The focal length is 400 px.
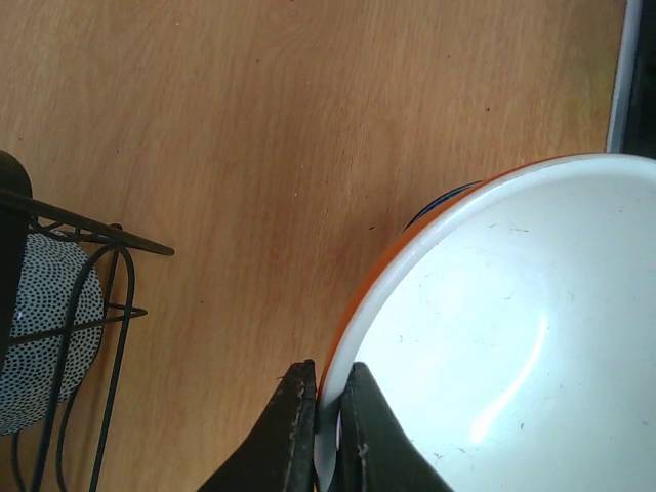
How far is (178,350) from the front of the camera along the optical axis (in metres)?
0.253

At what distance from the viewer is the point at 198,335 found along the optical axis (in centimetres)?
25.4

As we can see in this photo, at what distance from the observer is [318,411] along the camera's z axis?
8.1 cm

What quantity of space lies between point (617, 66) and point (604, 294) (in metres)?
0.232

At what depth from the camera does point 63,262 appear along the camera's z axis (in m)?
0.212

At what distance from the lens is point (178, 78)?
0.270 metres

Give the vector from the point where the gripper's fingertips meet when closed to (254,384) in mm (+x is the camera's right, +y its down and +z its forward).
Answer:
(-44, 55, 155)

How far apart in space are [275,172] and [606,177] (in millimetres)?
203

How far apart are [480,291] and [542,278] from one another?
19 mm

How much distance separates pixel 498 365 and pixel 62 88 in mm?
310

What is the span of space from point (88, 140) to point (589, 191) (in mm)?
285

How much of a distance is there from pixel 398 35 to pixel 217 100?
131 mm

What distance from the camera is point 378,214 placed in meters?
0.261

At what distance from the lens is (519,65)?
0.885ft

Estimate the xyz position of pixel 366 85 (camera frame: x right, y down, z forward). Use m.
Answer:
(0.028, -0.106, 0.269)

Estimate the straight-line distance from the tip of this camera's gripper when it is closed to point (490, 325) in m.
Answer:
0.059

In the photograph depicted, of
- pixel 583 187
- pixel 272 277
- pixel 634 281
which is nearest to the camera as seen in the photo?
pixel 583 187

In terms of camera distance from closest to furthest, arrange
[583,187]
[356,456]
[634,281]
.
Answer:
[356,456] → [583,187] → [634,281]

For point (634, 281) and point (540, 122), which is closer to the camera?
point (634, 281)

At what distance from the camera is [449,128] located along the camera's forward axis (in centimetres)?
26.6

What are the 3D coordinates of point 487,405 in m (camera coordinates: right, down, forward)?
(0.053, 0.053, 0.129)

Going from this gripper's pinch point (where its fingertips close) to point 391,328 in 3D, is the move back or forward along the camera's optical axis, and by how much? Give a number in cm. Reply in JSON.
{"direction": "forward", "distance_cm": 2.1}

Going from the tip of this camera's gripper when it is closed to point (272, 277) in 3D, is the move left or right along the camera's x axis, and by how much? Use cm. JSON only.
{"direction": "left", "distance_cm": 3.4}

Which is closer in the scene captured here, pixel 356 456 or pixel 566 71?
pixel 356 456

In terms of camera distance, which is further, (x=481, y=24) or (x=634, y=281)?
(x=481, y=24)

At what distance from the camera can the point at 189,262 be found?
258mm

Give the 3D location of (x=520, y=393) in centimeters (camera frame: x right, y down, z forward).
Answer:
(6.4, 4.9, 12.9)
